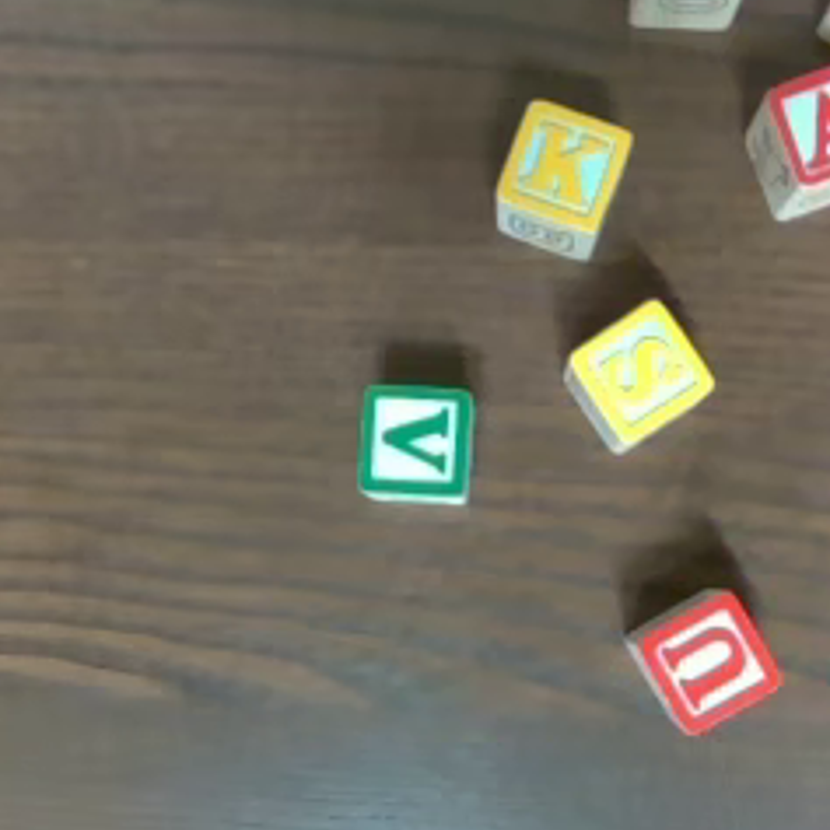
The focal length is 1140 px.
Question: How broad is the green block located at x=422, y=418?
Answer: Something like 3.0 cm.

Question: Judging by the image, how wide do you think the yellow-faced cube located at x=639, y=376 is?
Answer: Close to 3.4 cm.

